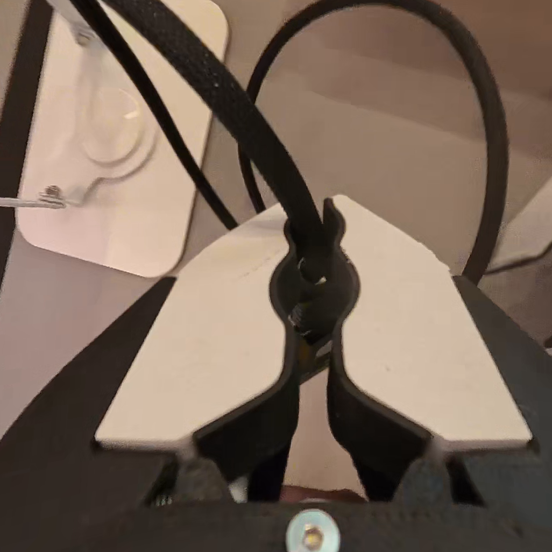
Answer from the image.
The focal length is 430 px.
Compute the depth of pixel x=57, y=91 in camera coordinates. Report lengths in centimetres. 38.3 centimetres
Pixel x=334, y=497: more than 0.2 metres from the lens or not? Yep
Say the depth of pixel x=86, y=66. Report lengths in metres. 0.367 metres
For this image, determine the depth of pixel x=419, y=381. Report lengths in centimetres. 7.1 centimetres
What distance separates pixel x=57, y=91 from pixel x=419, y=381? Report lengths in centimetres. 41.7 centimetres
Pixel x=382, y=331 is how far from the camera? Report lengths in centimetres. 8.0 centimetres
